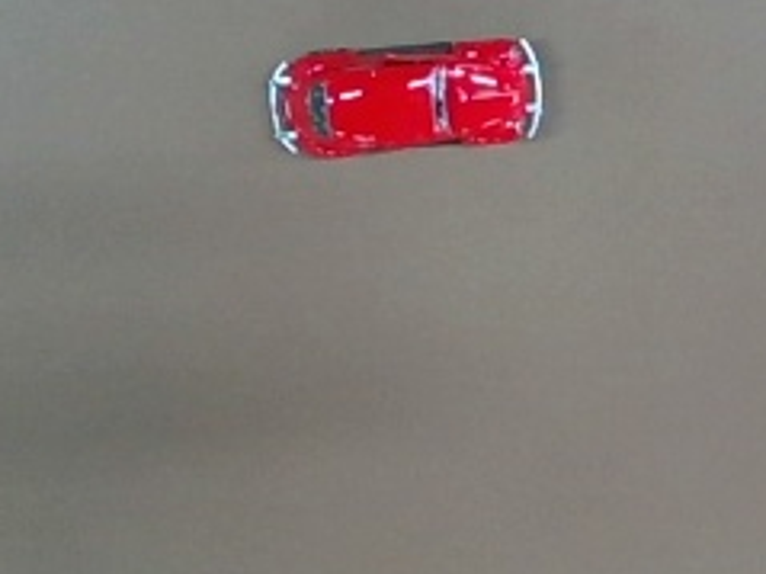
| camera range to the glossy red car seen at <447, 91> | 524 millimetres |
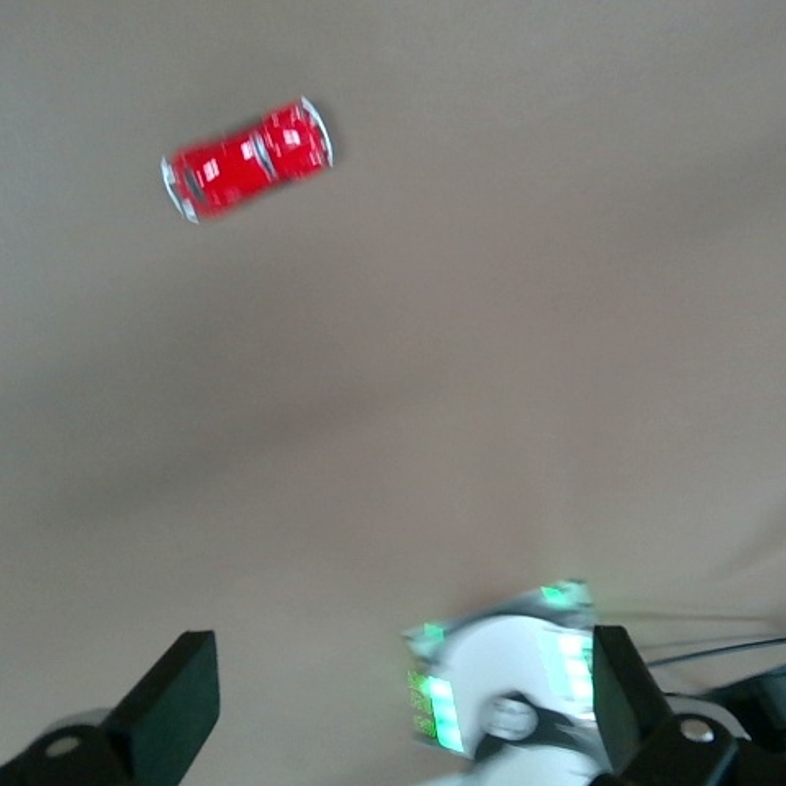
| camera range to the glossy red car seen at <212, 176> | 435 millimetres |
